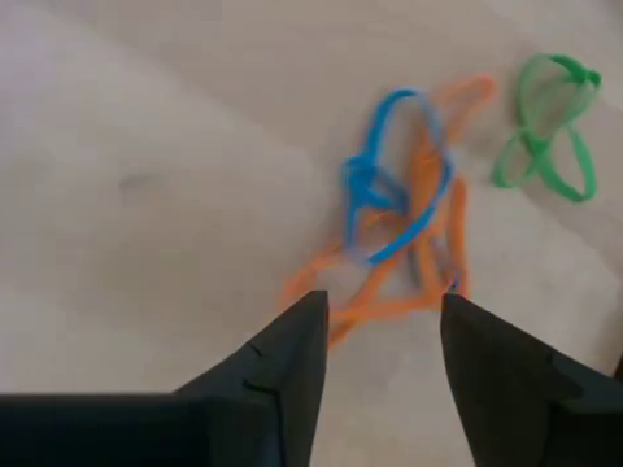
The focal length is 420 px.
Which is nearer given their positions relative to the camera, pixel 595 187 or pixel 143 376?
pixel 143 376

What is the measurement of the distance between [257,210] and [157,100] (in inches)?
2.15

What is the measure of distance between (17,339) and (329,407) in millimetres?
124

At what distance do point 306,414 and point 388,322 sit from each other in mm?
118

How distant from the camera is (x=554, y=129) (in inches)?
7.48

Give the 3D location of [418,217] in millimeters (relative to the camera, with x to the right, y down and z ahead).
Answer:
(46, -7, 179)

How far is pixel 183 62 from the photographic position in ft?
0.53

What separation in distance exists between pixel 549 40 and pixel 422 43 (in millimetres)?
66

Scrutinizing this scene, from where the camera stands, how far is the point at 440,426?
0.20 meters

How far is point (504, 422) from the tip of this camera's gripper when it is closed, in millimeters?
42

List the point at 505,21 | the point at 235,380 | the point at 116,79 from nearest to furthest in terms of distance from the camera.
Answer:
the point at 235,380 → the point at 116,79 → the point at 505,21

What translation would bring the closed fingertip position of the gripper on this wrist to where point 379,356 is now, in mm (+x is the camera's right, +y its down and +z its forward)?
(11, 37, 84)

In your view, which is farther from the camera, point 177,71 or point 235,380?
point 177,71

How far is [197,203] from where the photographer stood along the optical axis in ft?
0.55

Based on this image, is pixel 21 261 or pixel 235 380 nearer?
pixel 235 380

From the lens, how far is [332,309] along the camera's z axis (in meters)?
0.18

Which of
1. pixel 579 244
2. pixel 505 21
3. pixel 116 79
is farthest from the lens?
pixel 579 244

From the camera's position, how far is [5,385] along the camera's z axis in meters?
0.16

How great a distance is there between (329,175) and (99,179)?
8.6cm

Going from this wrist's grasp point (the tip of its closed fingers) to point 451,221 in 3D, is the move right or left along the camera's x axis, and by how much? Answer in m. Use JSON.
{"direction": "right", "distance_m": 0.042}

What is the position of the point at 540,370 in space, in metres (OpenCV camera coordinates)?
(0.036, 0.022, 0.064)

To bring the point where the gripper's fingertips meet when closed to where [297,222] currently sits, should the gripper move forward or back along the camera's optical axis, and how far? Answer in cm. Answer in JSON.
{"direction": "forward", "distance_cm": 6.9}

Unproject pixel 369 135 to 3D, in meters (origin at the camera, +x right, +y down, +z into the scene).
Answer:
(0.025, -0.042, 0.178)

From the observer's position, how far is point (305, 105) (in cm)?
17.2

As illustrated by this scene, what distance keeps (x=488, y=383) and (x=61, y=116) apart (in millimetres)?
160

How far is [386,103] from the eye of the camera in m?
0.18

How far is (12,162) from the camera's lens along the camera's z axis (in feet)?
0.51
